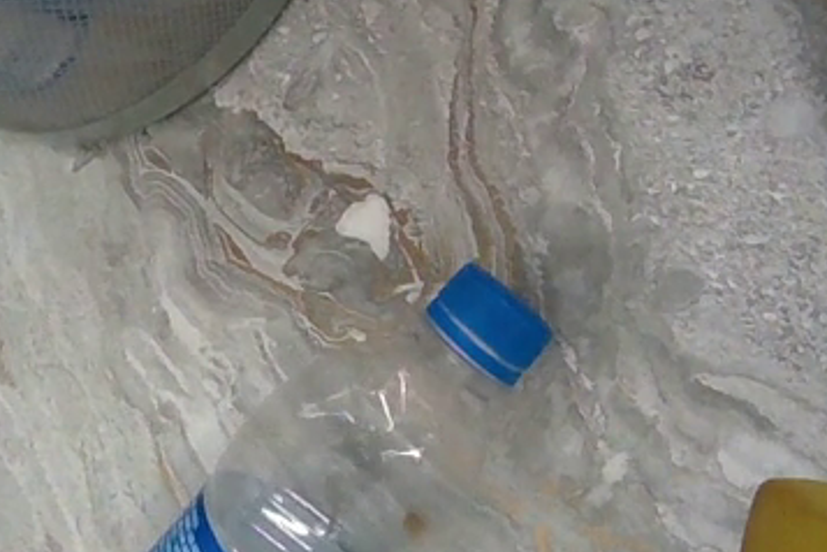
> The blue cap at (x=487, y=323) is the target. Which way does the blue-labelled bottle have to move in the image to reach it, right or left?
right
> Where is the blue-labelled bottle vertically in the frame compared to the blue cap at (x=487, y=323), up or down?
down
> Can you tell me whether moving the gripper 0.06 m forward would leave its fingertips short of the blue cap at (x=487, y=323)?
yes
